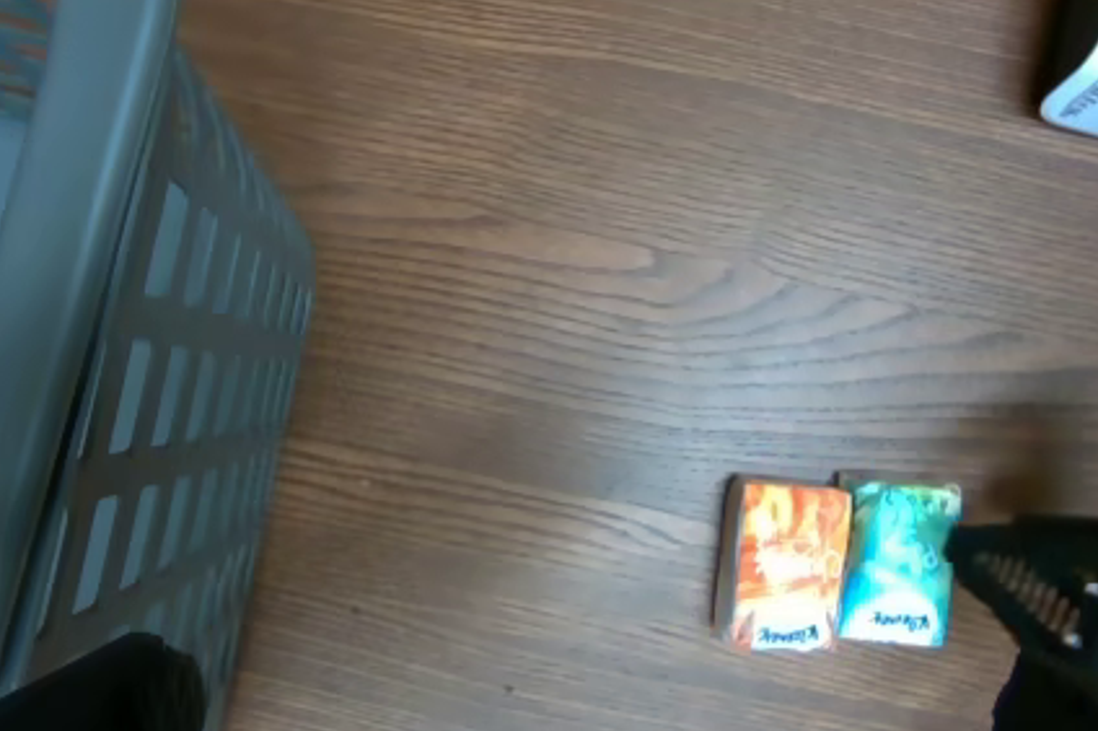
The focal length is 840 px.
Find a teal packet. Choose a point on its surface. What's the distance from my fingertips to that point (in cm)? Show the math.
Where the fingertips would meet: pixel (580, 687), depth ≈ 9.5 cm
Teal packet: pixel (899, 571), depth ≈ 37.6 cm
Ahead = object depth - fingertip depth = 37.6 - 9.5 = 28.1 cm
Right of the fingertips ≈ 14.0 cm
Down from the fingertips ≈ 4.8 cm
Total distance = √(ahead² + right² + down²) = √(28.1² + 14.0² + 4.8²) = 31.8 cm
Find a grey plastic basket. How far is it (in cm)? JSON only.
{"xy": [34, 244], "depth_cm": 11.5}
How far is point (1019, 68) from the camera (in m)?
0.417
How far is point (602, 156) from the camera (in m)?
0.408
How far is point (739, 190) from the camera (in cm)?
41.0
